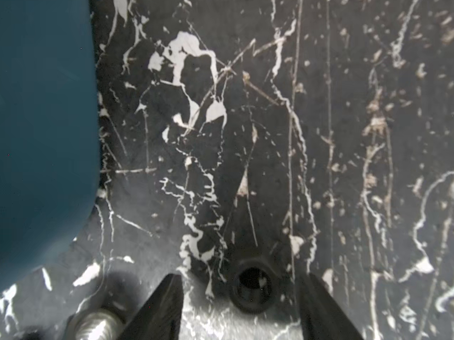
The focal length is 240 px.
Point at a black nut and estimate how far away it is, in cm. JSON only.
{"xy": [254, 276], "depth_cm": 10.4}
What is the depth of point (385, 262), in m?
0.102
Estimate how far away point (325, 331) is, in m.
0.069
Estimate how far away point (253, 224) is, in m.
0.106
